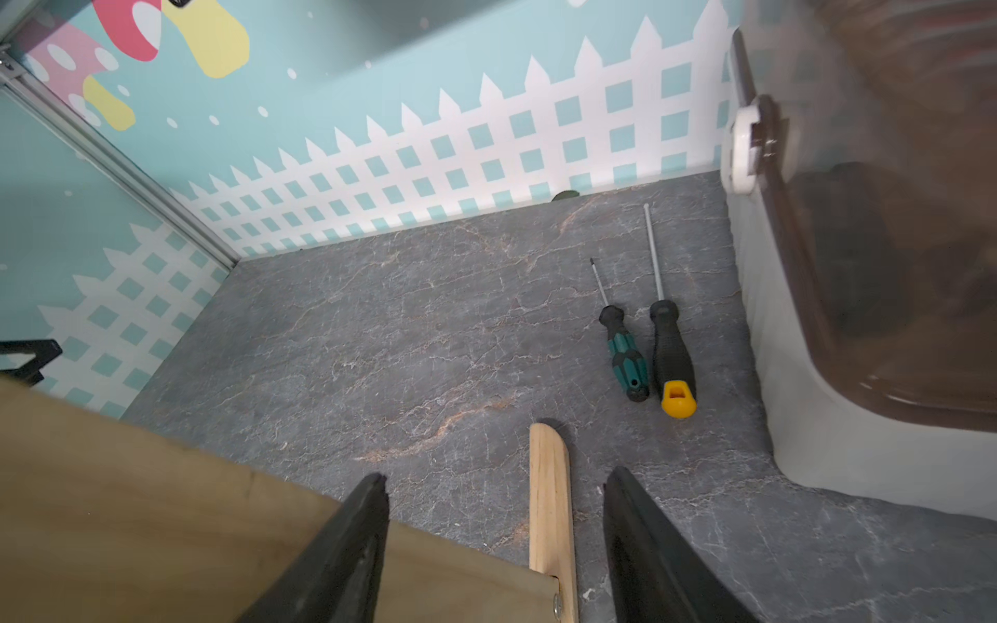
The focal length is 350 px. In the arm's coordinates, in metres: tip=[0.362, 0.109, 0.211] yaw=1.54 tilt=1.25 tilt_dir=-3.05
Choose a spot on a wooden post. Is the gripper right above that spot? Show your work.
Wooden post: at (552, 524)
Spot straight below the gripper: (594, 595)
Gap right in the picture ≈ -0.021 m
Gap up in the picture ≈ 0.036 m
Picture right, in the arm's axes = (cos(yaw), sin(yaw)) = (cos(1.54), sin(1.54)) = (0.031, 1.000)
Picture up, in the arm's axes = (-sin(yaw), cos(yaw)) = (-1.000, 0.031)
Move = gap right × picture right + gap up × picture up = -0.021 × (0.031, 1.000) + 0.036 × (-1.000, 0.031) = (-0.037, -0.020) m
Target = tip + move = (0.362, 0.109) + (-0.037, -0.020) = (0.325, 0.089) m
Distance to move = √((-0.037)² + (-0.020)²) = 0.042 m
Lined up (within 0.02 m)? 0.042 ≥ 0.02, so no
